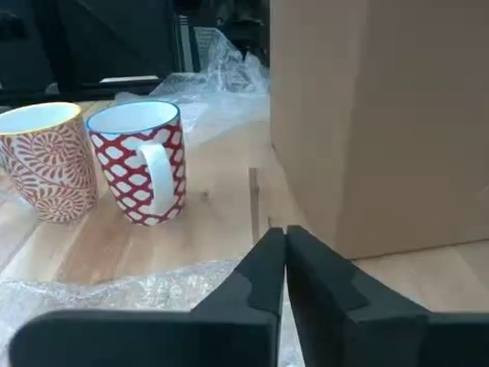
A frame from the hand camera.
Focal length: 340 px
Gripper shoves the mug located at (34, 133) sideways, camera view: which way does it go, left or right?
left
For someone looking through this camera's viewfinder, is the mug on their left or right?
left
